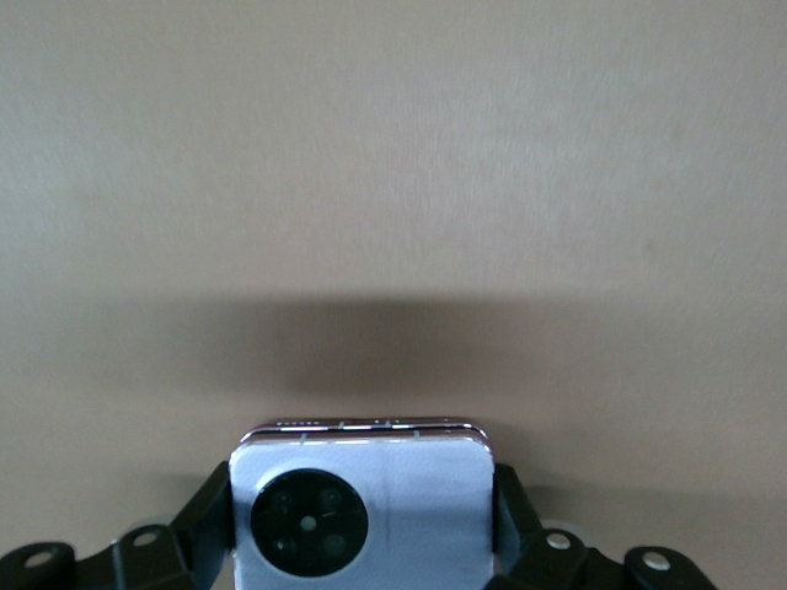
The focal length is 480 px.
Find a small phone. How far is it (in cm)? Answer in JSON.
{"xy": [353, 503], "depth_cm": 13.2}
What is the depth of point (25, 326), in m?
0.156
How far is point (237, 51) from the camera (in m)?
0.141
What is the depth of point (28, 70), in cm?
14.7
